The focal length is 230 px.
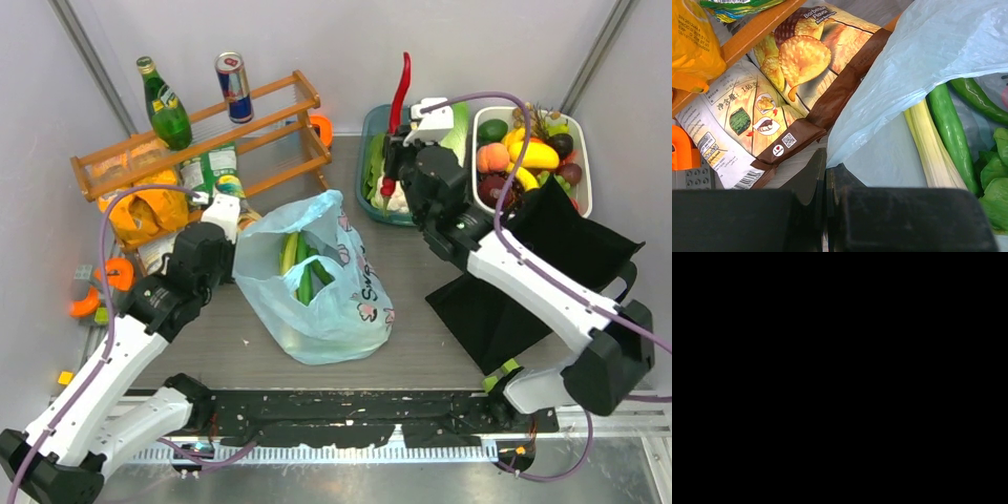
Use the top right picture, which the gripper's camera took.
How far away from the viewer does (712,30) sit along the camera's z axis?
0.689 feet

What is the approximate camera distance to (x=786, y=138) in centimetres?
29.2

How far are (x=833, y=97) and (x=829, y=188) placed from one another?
0.23m

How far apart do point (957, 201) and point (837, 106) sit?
0.29 meters

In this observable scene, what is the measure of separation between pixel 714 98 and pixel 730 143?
0.06m

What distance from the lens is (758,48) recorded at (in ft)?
0.98

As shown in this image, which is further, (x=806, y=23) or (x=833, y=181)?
(x=806, y=23)

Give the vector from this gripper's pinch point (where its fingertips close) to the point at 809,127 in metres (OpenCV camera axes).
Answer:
(-0.030, -0.016, 0.143)

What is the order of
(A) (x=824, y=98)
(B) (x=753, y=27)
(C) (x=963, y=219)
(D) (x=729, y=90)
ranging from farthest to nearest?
(A) (x=824, y=98) → (D) (x=729, y=90) → (B) (x=753, y=27) → (C) (x=963, y=219)

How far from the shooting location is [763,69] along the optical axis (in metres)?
0.31

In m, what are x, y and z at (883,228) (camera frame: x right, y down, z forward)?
(0.006, 0.014, 0.031)

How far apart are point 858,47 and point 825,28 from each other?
48 millimetres

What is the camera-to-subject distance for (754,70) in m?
0.30

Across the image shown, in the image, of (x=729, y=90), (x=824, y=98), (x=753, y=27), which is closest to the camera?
(x=753, y=27)

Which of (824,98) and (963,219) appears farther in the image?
(824,98)

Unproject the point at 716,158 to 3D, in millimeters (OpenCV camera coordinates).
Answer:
(-160, 42, 285)

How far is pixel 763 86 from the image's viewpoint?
294mm

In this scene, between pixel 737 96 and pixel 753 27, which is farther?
pixel 737 96

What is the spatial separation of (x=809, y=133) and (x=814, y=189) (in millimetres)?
213

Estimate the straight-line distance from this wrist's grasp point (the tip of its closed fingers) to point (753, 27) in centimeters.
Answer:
15.6

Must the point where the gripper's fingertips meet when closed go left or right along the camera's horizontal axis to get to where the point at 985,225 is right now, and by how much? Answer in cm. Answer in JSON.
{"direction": "right", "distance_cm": 3.1}

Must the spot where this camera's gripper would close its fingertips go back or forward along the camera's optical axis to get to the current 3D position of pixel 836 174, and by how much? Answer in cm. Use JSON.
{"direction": "back", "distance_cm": 5.1}

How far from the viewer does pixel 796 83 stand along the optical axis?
0.977 feet

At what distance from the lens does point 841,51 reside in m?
0.28

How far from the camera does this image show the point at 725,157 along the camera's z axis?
0.925 ft

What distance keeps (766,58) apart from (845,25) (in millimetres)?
114

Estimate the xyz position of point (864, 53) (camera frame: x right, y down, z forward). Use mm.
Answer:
(30, -89, 281)
